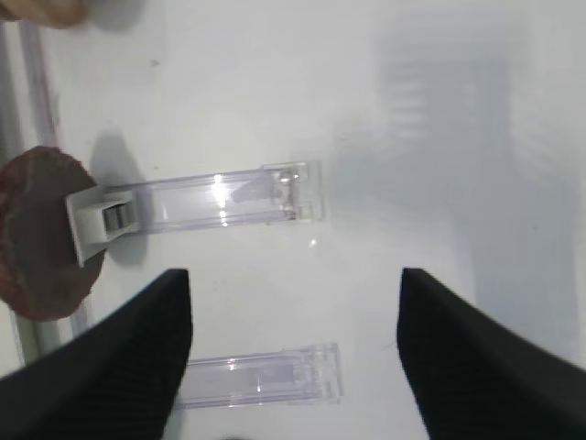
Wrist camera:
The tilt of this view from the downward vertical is 13 degrees.
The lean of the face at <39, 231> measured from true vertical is 1 degree.
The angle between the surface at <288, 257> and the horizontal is 0 degrees.
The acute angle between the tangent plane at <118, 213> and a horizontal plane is 86 degrees.
